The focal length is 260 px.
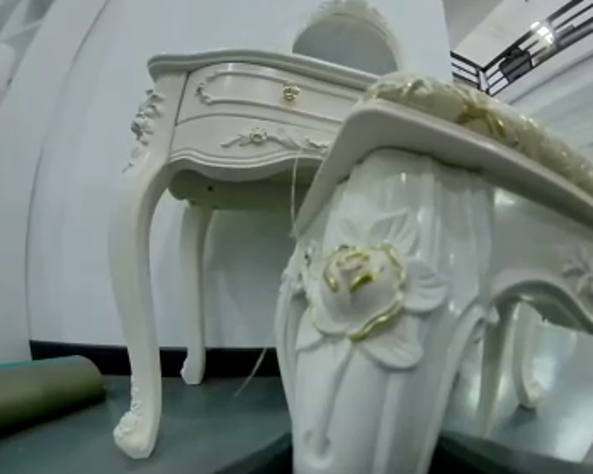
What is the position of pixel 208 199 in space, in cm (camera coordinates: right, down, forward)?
(-24.8, -10.9, 74.5)

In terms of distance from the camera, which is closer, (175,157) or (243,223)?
(175,157)

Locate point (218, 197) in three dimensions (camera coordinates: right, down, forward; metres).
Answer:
(-0.225, -0.116, 0.767)

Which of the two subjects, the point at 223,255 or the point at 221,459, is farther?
the point at 223,255

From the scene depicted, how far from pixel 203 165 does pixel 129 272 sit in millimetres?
211

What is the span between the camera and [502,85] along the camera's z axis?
2838 mm

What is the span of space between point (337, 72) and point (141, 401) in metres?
0.71

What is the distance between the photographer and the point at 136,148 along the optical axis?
0.45 m

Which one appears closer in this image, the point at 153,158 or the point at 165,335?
the point at 153,158

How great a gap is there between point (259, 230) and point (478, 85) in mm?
4065

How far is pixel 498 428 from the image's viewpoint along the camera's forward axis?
0.35 metres

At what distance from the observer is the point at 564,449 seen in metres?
0.22

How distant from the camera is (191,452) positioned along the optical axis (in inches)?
14.86

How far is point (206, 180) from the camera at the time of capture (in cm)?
74.4

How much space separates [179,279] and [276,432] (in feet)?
1.84

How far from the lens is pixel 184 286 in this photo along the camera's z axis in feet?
2.39

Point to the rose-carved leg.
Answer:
(359, 384)

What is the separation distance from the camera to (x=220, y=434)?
44.7 cm

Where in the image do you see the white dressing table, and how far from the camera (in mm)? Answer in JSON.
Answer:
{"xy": [250, 129], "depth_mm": 448}
